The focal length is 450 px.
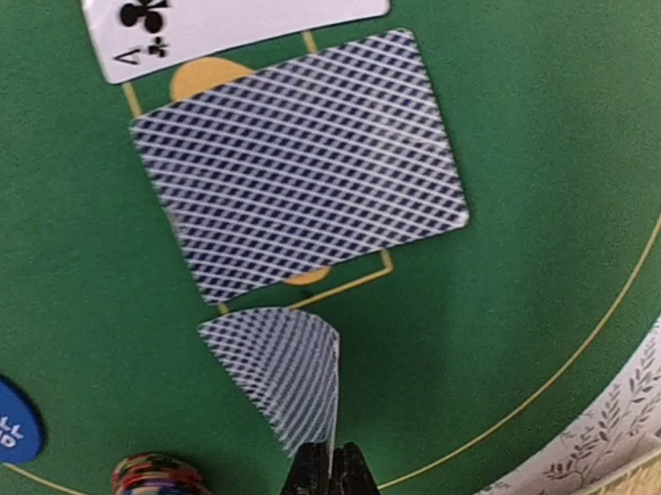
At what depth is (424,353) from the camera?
0.516ft

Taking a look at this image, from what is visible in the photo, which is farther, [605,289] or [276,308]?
[605,289]

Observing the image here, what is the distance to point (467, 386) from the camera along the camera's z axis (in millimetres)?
165

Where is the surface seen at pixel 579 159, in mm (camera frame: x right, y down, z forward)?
(90, -31, 145)

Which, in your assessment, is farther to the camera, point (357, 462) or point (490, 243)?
point (490, 243)

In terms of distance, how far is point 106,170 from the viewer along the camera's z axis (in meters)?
0.122

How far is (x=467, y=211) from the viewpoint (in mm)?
144

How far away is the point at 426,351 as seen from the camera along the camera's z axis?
157mm

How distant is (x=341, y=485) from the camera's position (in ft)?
0.255

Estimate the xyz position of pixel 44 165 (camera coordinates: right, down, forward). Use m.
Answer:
(-0.088, -0.024, 0.118)

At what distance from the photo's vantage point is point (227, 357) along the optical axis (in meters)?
0.145

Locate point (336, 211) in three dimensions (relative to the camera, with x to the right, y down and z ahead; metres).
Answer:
(0.002, -0.011, 0.134)

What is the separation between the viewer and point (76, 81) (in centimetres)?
11.2

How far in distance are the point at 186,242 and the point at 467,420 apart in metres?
0.130

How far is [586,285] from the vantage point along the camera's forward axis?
0.161 meters

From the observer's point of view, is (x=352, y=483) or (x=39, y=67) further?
(x=39, y=67)

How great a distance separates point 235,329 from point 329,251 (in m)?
0.040

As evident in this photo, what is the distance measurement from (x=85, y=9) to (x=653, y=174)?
0.215 meters

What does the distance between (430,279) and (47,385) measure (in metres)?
0.144

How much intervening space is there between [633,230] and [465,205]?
9.0 cm

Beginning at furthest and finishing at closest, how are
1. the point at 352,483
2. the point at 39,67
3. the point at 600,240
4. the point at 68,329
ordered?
the point at 600,240, the point at 68,329, the point at 39,67, the point at 352,483

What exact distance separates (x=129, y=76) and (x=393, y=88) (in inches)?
3.02

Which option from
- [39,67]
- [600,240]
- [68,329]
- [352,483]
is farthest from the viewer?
[600,240]
